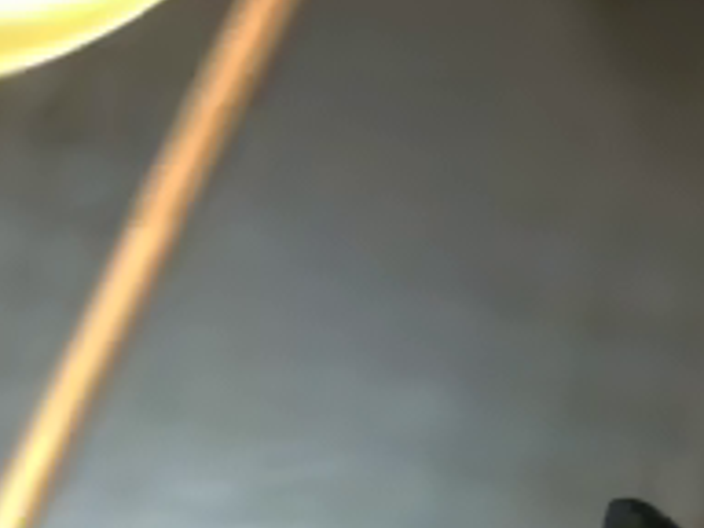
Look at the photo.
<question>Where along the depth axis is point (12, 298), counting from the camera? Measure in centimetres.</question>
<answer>25</answer>
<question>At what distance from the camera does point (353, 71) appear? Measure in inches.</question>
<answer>9</answer>
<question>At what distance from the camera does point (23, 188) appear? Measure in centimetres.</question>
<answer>25</answer>
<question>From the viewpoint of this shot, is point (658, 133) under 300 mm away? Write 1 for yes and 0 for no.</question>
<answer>1</answer>
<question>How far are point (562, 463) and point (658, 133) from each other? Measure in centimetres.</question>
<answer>7</answer>
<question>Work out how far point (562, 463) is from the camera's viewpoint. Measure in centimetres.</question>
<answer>24</answer>
